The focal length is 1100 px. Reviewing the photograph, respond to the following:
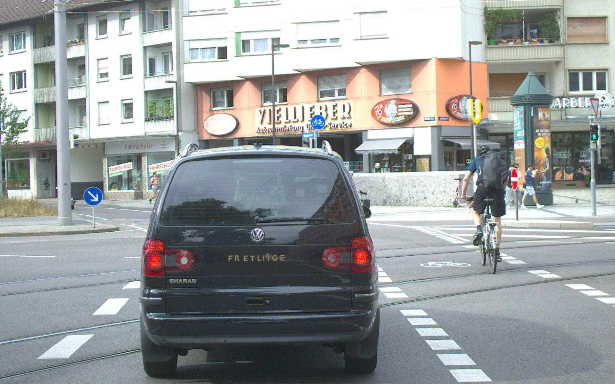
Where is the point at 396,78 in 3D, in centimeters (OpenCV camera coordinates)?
(474, -563, 5693)

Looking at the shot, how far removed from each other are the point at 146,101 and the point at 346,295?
63.3 meters

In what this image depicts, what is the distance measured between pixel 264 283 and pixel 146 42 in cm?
6355

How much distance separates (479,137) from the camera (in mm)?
56489

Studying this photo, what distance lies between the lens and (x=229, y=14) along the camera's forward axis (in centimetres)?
6434

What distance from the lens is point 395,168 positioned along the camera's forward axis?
188ft

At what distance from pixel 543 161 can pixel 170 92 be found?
31685mm

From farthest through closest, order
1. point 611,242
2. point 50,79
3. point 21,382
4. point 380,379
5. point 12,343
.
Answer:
point 50,79 → point 611,242 → point 12,343 → point 21,382 → point 380,379

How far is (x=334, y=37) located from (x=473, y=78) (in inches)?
304

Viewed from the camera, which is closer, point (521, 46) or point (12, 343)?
point (12, 343)

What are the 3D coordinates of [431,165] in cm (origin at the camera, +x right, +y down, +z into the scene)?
(637, -111, 5556)

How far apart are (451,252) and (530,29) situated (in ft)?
152

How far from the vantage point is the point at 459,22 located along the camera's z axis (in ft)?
179

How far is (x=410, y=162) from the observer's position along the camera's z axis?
56.5 meters

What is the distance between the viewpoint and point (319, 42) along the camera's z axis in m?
58.6

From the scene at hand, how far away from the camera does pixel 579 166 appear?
58.6m

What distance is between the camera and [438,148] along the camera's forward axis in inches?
2172

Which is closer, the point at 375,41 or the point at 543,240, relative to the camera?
the point at 543,240

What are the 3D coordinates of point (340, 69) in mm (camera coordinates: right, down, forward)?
(1906, -6363, 59480)

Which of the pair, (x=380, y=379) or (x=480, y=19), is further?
(x=480, y=19)

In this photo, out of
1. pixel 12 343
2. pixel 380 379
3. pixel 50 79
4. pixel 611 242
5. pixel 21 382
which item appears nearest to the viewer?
pixel 380 379

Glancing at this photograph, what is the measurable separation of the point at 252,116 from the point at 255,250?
57.6 metres

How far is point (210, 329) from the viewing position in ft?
24.3
